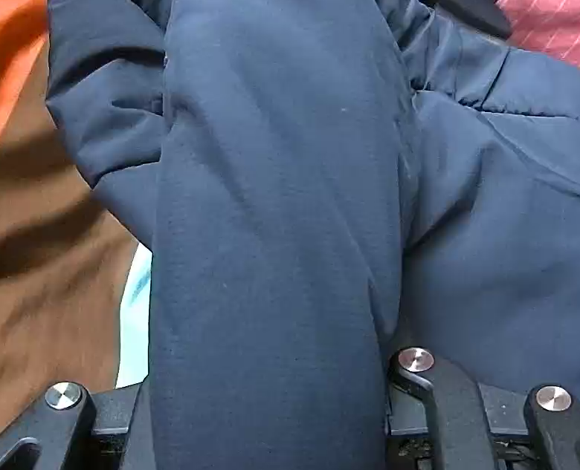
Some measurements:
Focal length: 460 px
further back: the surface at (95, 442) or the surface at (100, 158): The surface at (100, 158)
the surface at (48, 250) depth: 10 inches
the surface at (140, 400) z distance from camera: 3 inches
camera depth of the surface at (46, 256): 10 inches
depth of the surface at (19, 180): 10 inches
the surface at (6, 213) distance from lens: 10 inches
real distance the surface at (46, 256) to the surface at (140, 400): 9 inches
